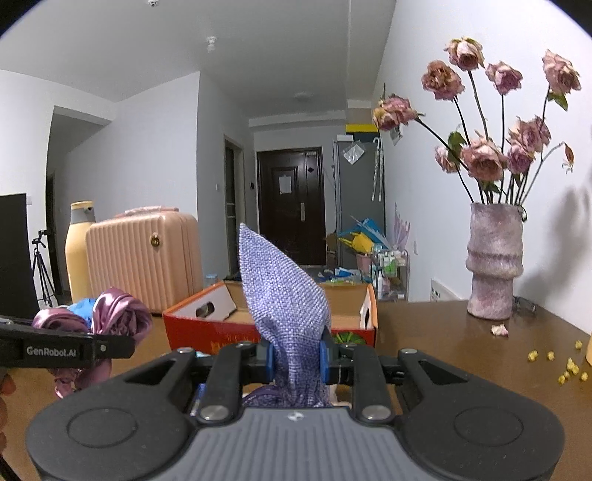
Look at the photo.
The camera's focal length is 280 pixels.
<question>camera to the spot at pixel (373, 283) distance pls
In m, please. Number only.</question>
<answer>2.28</answer>
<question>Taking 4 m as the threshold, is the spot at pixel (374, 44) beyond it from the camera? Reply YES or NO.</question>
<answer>NO</answer>
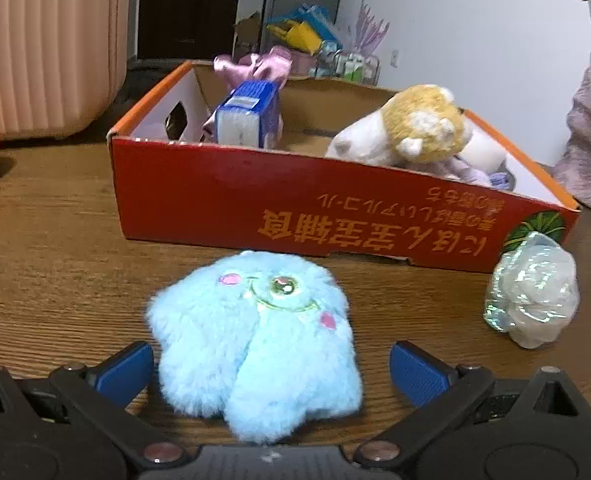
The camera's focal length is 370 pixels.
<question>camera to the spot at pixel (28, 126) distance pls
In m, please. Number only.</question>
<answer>0.29</answer>
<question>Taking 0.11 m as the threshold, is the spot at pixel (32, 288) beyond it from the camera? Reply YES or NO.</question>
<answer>YES</answer>
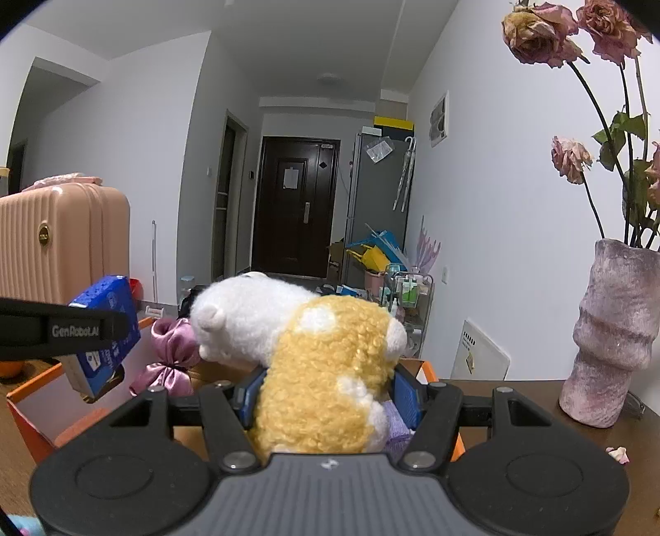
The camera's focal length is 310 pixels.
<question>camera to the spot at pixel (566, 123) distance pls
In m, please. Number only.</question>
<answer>0.56</answer>
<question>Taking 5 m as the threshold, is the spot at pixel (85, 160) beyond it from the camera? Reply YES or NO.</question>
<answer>NO</answer>
